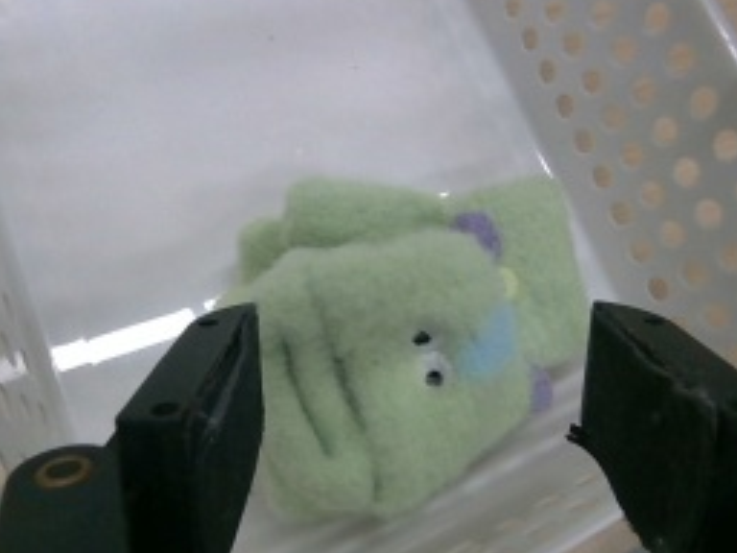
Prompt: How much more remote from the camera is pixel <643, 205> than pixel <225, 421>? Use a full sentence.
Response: Depth-wise, pixel <643, 205> exceeds pixel <225, 421> by 0.139 m.

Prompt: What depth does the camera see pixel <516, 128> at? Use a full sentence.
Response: From the viewpoint of this photo, pixel <516, 128> is 0.249 m away.

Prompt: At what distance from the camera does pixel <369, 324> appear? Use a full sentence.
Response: Along the camera's viewing axis, pixel <369, 324> is 0.144 m out.

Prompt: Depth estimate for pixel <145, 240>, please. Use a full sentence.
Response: Pixel <145, 240> sits 0.196 m from the camera.

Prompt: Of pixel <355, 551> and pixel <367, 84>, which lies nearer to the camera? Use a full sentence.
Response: From the camera's viewpoint, the closer of pixel <355, 551> and pixel <367, 84> is pixel <355, 551>.

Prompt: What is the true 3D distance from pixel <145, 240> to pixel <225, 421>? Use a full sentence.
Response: The distance from pixel <145, 240> to pixel <225, 421> is 0.131 m.

